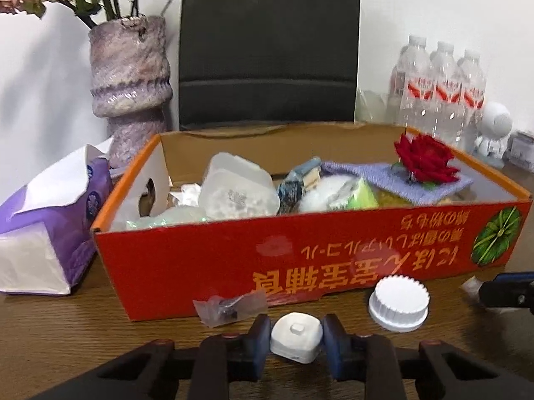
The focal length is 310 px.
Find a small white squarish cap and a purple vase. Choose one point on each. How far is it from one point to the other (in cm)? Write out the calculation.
Small white squarish cap: pixel (296, 337), depth ≈ 15.2 cm
Purple vase: pixel (130, 85), depth ≈ 35.5 cm
Gap across the image ≈ 36.1 cm
Depth gap = 35.5 − 15.2 = 20.3 cm
Straight-line distance = √(gap across the image² + depth gap²) = √(36.1² + 20.3²) = 41.4 cm
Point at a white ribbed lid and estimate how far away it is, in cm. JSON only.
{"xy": [399, 304], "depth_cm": 18.9}
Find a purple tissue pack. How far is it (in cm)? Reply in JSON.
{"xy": [40, 231], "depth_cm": 16.5}
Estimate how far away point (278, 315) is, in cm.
19.8
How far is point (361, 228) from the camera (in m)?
0.18
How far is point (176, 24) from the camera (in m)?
0.40
